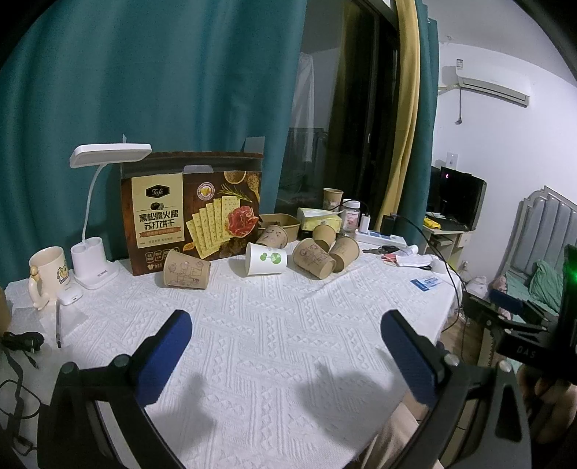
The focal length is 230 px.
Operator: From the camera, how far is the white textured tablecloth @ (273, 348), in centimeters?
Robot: 30.7cm
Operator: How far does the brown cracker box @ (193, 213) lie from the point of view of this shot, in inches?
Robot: 18.1in
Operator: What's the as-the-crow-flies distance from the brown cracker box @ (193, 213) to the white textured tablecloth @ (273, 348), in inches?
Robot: 12.8in
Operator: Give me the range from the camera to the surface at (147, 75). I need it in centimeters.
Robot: 34.8cm
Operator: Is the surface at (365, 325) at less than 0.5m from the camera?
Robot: yes
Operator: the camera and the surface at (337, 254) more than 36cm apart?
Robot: yes
